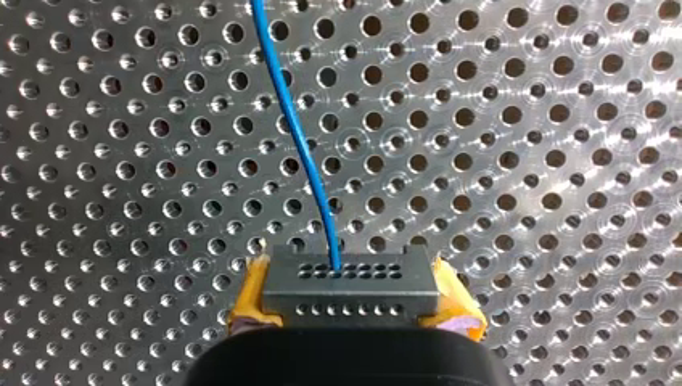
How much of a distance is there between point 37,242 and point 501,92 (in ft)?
0.786

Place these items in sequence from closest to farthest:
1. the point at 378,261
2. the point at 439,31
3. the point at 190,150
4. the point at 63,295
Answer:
1. the point at 378,261
2. the point at 439,31
3. the point at 190,150
4. the point at 63,295

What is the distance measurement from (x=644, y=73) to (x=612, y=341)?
0.424ft

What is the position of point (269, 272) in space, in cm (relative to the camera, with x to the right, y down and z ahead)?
(-1.8, 1.6, 11.9)

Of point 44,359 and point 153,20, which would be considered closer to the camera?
point 153,20

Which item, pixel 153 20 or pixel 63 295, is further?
pixel 63 295

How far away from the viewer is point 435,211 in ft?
0.752

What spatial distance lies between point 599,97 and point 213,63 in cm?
16.9

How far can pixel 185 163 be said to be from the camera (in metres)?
0.232

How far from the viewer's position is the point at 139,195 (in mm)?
239

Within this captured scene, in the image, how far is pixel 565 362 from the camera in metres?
0.248

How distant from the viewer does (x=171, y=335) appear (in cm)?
26.3

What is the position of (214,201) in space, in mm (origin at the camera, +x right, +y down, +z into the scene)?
(-64, -2, 243)

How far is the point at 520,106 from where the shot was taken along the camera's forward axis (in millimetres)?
212

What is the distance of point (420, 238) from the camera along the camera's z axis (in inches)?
9.38

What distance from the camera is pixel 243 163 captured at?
0.231 metres

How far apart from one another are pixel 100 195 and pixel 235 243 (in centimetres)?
7.0

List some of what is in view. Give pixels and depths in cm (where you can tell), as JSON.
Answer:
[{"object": "blue cable", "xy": [301, 137]}, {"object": "grey connector", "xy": [349, 285], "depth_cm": 11.4}]
